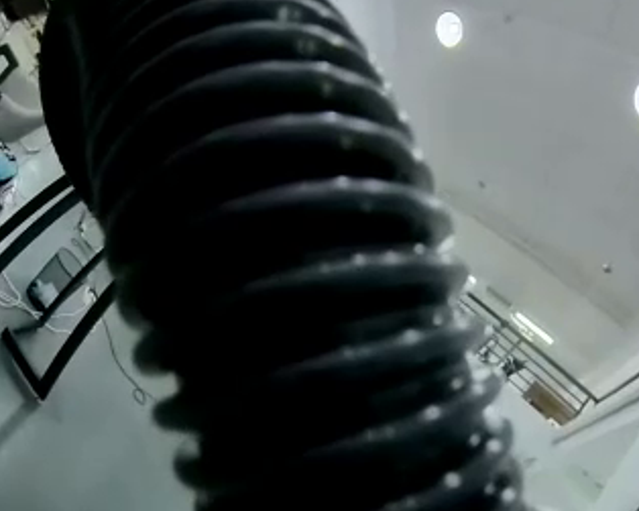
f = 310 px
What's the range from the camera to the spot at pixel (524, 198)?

547.3 centimeters

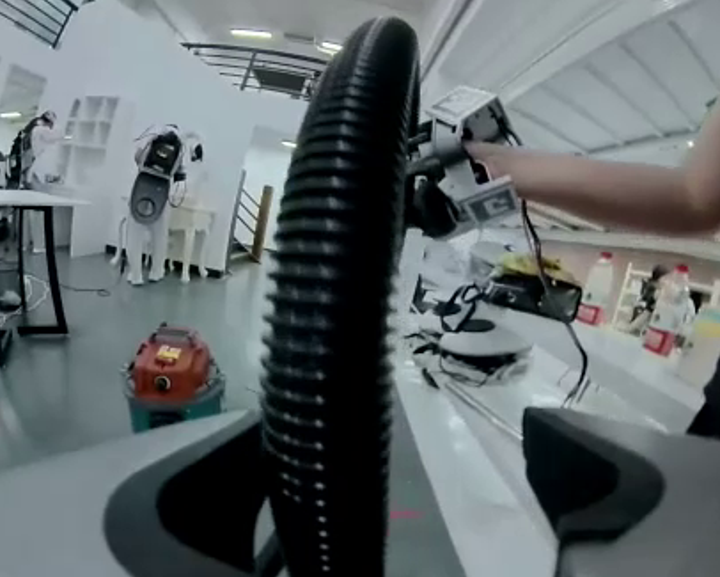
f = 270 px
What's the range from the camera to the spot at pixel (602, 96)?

59.8 centimeters

